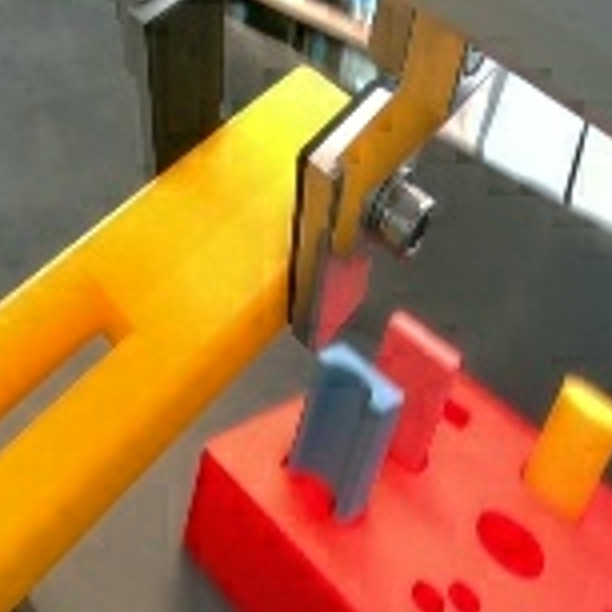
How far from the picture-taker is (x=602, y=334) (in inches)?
19.89

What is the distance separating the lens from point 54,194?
0.445m

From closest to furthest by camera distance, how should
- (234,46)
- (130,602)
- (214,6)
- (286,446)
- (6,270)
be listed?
(214,6) → (130,602) → (286,446) → (6,270) → (234,46)

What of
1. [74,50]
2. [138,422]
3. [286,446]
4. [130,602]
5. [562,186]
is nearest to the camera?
[138,422]

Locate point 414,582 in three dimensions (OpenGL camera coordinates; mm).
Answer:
(48, -94, -287)

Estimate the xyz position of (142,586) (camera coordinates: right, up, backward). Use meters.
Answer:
(-0.080, -0.103, -0.292)

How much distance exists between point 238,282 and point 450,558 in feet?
0.730

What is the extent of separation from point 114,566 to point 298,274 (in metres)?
0.218

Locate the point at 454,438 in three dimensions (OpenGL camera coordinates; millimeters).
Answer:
(90, -62, -399)

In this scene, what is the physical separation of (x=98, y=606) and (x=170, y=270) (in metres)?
0.198

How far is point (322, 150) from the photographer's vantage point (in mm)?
112

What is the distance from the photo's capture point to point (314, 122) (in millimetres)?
152

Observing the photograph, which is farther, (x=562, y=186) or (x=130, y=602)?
(x=562, y=186)

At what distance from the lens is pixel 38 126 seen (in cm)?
44.8

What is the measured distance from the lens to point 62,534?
10.1 centimetres

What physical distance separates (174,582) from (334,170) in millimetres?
238

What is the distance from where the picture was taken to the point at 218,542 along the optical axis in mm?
306

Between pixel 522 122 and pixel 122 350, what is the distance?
547 millimetres

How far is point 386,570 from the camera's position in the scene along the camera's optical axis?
11.26 inches

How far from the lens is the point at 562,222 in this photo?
51.9 centimetres

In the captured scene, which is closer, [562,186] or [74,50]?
[74,50]

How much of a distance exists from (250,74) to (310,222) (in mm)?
555

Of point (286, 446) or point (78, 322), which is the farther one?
point (286, 446)
